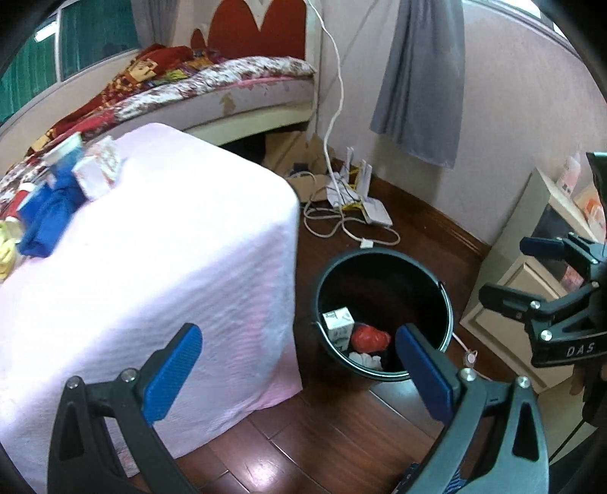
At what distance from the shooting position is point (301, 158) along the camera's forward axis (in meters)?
1.019

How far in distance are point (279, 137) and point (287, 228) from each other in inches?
36.23

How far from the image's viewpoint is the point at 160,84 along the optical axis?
88.6 centimetres

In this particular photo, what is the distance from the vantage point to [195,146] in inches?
10.25

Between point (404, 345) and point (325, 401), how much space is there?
0.444 metres

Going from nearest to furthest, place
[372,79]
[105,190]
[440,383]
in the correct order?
[440,383], [105,190], [372,79]

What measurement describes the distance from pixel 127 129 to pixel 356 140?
2.884 ft

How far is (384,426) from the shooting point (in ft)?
1.307

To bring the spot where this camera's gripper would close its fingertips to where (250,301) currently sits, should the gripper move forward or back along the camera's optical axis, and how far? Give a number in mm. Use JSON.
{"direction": "forward", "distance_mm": 68}

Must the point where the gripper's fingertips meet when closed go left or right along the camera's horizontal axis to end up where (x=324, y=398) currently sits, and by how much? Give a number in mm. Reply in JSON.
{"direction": "right", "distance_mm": 61}

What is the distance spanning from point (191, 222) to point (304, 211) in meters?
0.731

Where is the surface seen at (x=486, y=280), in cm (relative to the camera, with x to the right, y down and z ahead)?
(58.2, 6.5, 54.0)

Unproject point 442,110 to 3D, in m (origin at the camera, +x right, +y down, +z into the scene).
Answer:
(0.395, -0.404, 0.444)

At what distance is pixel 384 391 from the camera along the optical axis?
1.490ft

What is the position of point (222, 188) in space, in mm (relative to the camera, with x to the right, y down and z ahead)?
(-62, -59, 181)

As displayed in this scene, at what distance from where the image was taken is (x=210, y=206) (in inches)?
6.53

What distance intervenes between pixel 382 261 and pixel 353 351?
236 millimetres

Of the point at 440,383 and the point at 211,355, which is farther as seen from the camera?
the point at 211,355

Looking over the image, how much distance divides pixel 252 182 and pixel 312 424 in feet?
1.581

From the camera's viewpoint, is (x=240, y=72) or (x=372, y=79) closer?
(x=240, y=72)

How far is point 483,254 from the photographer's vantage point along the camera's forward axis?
0.704m

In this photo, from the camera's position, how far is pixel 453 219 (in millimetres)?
758

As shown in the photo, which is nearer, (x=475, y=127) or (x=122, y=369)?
(x=122, y=369)

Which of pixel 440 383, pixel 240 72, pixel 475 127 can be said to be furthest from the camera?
pixel 240 72

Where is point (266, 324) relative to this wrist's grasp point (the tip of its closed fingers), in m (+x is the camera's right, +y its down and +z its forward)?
(-0.032, 0.033, 0.104)

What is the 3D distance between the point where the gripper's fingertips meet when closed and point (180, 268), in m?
0.081

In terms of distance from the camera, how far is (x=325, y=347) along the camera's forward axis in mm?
295
